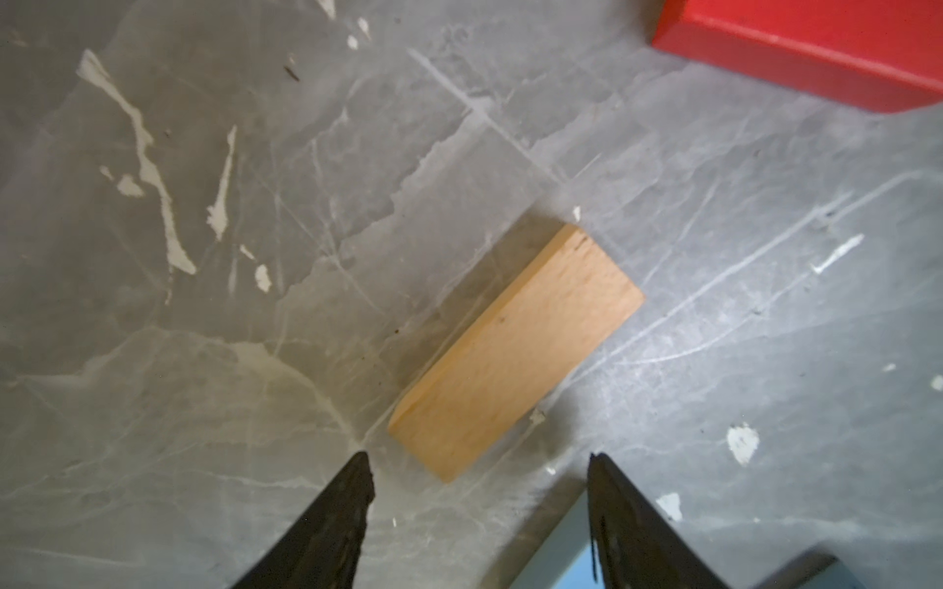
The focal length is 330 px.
end effector tip to the red block distance ... 0.126 m
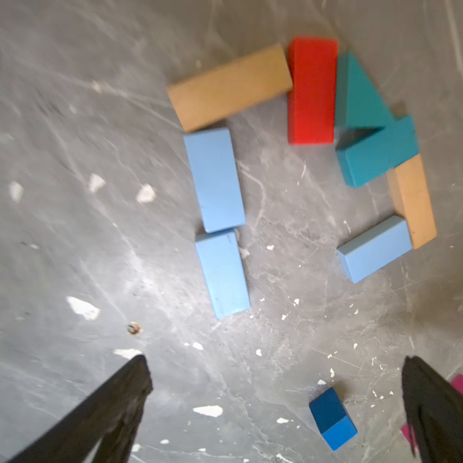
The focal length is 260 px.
end effector tip to the teal block at [381, 151] distance ... 0.165 m
